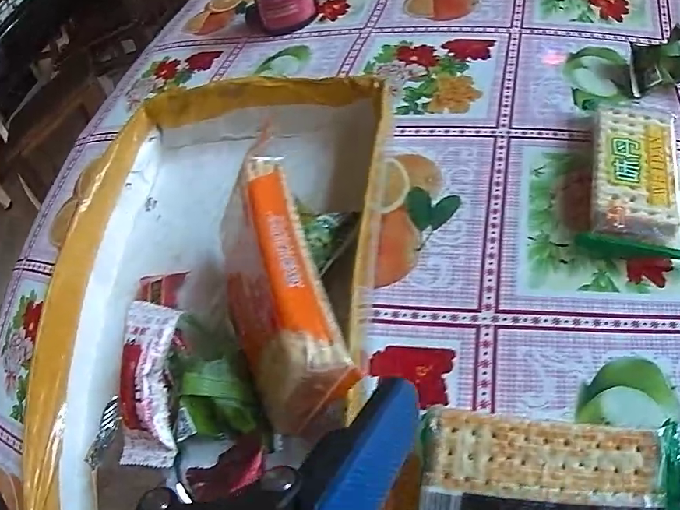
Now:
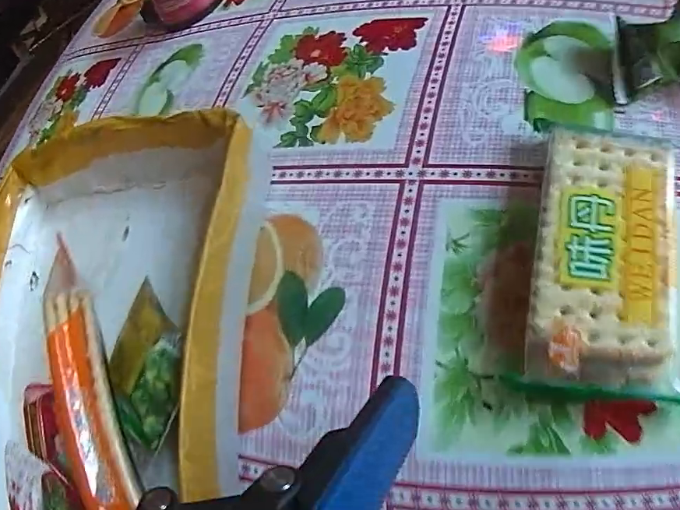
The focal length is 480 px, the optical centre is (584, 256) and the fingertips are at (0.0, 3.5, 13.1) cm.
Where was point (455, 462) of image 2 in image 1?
[543, 295]
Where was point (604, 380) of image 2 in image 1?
[641, 234]
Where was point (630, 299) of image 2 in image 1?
[653, 193]
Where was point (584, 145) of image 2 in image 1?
[618, 112]
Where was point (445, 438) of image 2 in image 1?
[536, 281]
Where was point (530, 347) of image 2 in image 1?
[595, 215]
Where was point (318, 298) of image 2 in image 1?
[440, 202]
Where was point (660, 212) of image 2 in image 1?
[668, 150]
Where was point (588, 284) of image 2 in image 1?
[627, 184]
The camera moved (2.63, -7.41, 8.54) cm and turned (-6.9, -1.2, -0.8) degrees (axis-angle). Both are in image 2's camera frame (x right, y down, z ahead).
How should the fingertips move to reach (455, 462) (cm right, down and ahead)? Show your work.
Same point in image 1: (543, 295)
Lens distortion: too large to triangulate
Depth by eye ≈ 13.8 cm
Right of the camera ≈ -4.1 cm
Down from the camera ≈ 6.5 cm
From the fingertips = (right, down, depth) − fingertips = (-4.1, 6.5, 13.8) − (0.0, 3.5, 13.1) = (-4.1, 3.0, 0.7) cm
Between the fingers? no
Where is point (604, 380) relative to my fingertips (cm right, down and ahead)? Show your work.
Same point in image 1: (641, 234)
Lens distortion: small
Without the rotation = (641, 234) rotated by (6.9, 1.2, 0.8) degrees = (653, 176)
Disparity in y = 176 − 380 = -204 px
Pixels from centre = 176 − 256 = -80 px
Depth = (focal length × move down − pixels from centre × move ahead) / disparity = (480 × (-7.41) − (-80) × 8.54) / (-204) = (-3556.8 − (-683.2)) / (-204) = -2873.6 / (-204) = 14.1 cm
Right of the camera = (x − centre x) × depth / focal length = (604 − 584) × 14.1 / 480 = 0.6 cm
Down from the camera = (y − centre y) × depth / focal length = (380 − 256) × 14.1 / 480 = 3.6 cm
From the fingertips = (right, down, depth) − fingertips = (0.6, 3.6, 14.1) − (0.0, 3.5, 13.1) = (0.6, 0.1, 1.0) cm
Between the fingers? maybe
